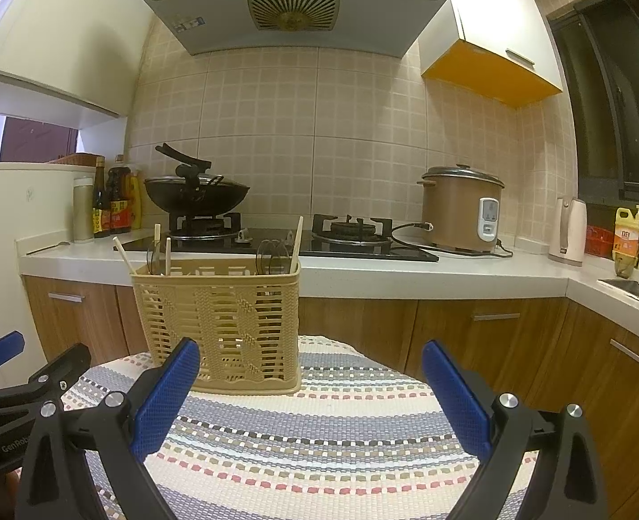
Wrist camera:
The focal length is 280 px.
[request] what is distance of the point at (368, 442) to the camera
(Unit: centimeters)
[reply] 21.8cm
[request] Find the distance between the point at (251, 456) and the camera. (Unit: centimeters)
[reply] 19.8cm
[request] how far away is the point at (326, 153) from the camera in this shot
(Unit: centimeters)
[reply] 97.7cm
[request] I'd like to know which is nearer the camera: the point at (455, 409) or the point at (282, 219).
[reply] the point at (455, 409)
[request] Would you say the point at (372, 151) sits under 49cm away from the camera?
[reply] no
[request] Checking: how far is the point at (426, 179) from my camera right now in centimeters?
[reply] 78.9cm
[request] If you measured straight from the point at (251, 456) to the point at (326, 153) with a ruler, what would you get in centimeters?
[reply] 97.3cm
